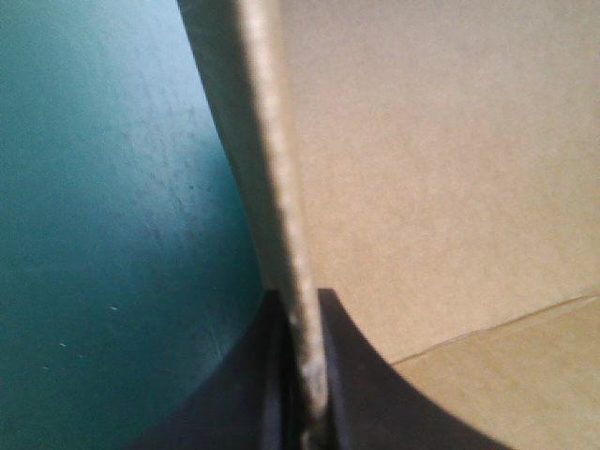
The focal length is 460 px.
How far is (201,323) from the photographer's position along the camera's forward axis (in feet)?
0.826

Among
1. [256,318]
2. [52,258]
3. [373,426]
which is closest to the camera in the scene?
[373,426]

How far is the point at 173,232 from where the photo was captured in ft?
0.820

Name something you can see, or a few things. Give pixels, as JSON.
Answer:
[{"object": "box", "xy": [422, 187]}]

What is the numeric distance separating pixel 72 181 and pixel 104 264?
0.046 metres

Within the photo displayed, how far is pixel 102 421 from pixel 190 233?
0.105m

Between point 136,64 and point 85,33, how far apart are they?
0.092 ft

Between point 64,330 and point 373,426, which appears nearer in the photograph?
point 373,426

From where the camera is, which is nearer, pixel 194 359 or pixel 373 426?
pixel 373 426

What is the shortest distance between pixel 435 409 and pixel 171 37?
0.772ft

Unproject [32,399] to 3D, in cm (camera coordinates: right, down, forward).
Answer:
(-13.1, 9.9, 23.3)

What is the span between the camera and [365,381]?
2.98 inches

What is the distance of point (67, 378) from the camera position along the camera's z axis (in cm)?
23.6

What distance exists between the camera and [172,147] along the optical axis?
25.1 centimetres

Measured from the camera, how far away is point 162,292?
0.812 ft

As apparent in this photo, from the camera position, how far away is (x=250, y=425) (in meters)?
0.064

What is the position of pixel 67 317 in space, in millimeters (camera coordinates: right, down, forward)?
(-116, 59, 237)

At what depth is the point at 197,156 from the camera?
25.4 cm
